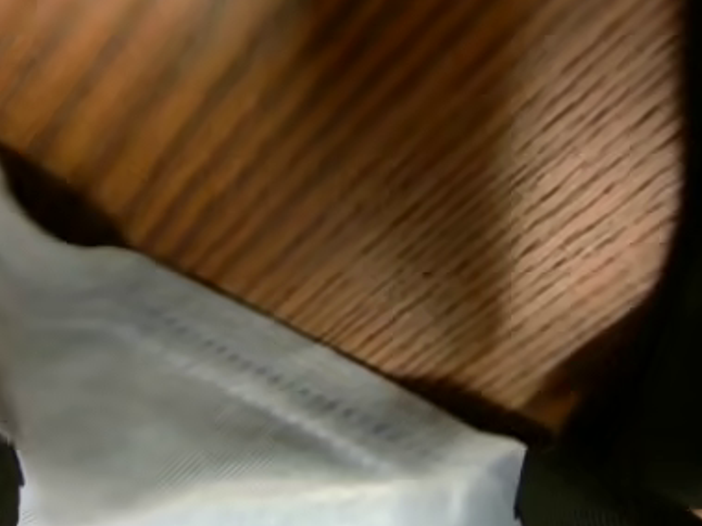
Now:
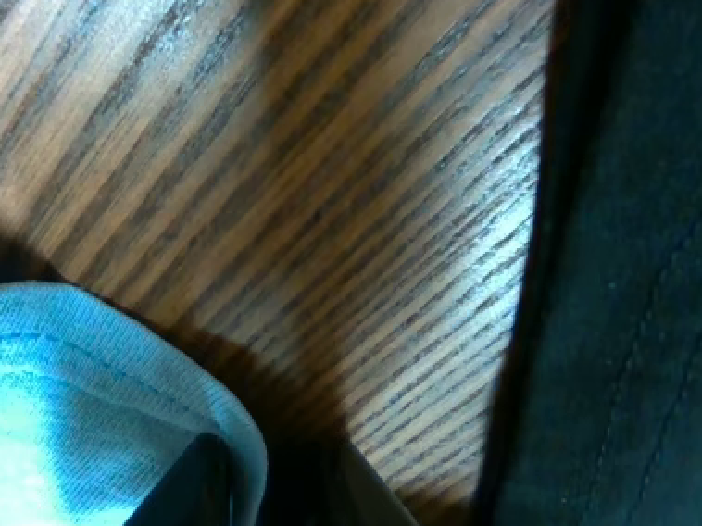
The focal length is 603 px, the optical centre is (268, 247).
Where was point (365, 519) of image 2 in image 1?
on the gripper
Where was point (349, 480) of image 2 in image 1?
on the gripper
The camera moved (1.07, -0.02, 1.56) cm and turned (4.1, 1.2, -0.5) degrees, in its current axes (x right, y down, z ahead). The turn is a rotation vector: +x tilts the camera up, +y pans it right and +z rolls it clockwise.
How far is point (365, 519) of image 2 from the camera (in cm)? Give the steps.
Match in image 1: it moves with the camera, so can't triangulate
Depth by eye ≈ 6.6 cm
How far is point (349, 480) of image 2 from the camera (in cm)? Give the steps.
Match in image 1: it moves with the camera, so can't triangulate
Depth by eye ≈ 7.6 cm
